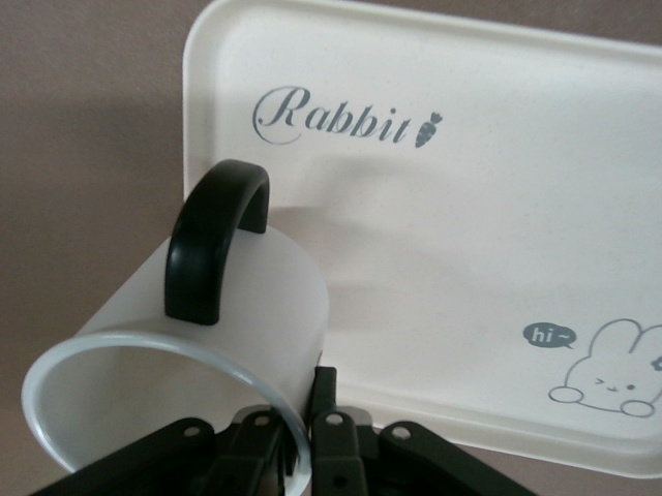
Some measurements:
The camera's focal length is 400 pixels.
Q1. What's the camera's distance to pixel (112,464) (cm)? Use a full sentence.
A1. Along the camera's viewing axis, pixel (112,464) is 9.7 centimetres out.

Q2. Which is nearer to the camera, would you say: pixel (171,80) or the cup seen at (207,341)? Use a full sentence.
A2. When pixel (171,80) and the cup seen at (207,341) are compared by distance to the camera, the closer is the cup seen at (207,341).

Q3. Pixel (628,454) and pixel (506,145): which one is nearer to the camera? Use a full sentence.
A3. Depth-wise, of pixel (628,454) and pixel (506,145), the nearer is pixel (506,145).

